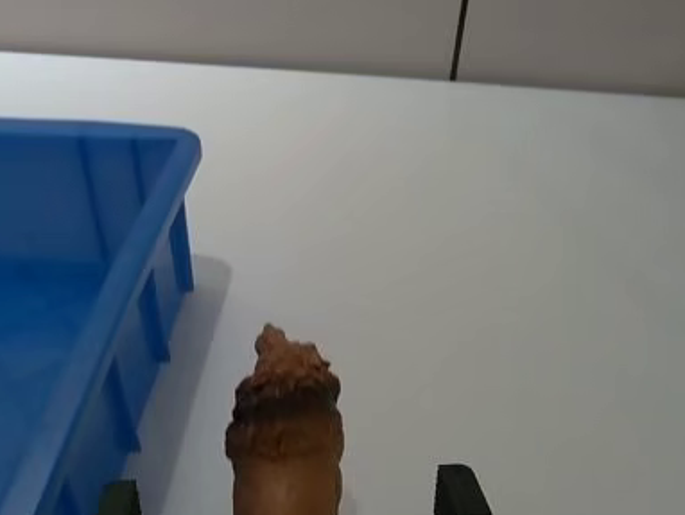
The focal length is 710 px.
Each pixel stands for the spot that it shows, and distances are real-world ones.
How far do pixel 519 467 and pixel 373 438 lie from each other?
53 millimetres

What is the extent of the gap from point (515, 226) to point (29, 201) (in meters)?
0.243

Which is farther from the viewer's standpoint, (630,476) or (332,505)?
(630,476)

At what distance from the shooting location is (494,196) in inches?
15.97

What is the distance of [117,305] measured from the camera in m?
0.210

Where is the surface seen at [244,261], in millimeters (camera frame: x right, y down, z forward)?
(-49, 2, 348)

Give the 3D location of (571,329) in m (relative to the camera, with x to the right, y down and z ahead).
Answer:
(0.099, 0.032, 0.320)

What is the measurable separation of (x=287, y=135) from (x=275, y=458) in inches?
11.72

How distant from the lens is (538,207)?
399mm

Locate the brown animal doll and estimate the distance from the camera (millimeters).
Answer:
[284,483], 183 millimeters

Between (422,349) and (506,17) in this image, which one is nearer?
(422,349)

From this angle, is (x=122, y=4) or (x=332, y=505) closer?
(x=332, y=505)

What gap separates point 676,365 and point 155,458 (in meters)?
0.216

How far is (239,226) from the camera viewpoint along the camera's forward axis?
371 millimetres

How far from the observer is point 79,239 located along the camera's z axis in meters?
0.324

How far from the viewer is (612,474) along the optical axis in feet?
0.844

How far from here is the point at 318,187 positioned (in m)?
0.406

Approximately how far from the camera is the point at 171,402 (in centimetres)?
26.9
